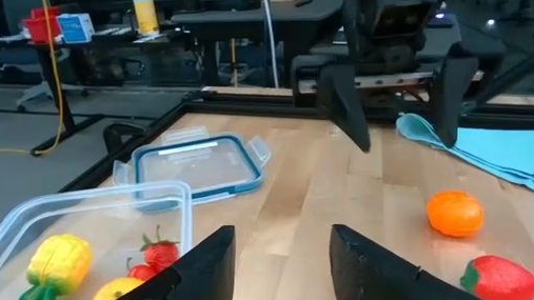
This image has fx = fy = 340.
**Question:** Moving the small strawberry @ (160, 250) away from the photo's centre by pulling: which side is the puller on, left or right?
**Answer:** Left.

**Question:** Splitting the picture with one vertical line so the orange toy fruit @ (455, 212) and the small strawberry @ (160, 250) land on different sides, which side gets the orange toy fruit @ (455, 212): right or left?
**Answer:** Right.

**Question:** If the image were rotated 180 degrees, which side would the orange toy fruit @ (455, 212) be on, left or right?
**Answer:** Left.

**Question:** If the tupperware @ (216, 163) were slid right in the camera's view with the gripper held still, would the two get closer?
**Answer:** Yes.

